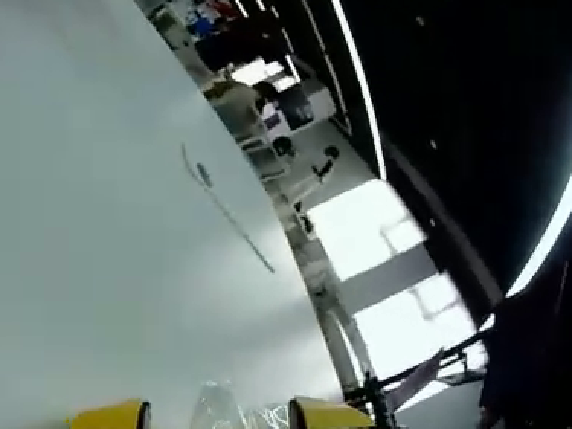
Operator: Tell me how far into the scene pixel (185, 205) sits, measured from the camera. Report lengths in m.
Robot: 0.309 meters
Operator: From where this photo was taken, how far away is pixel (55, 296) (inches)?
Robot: 4.0 inches
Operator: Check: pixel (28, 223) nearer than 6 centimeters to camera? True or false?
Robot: False
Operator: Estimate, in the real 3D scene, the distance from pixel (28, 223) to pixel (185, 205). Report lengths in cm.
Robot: 20.7 centimeters
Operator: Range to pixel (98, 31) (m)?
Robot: 0.296 meters
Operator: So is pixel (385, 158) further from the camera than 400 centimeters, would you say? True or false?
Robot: True
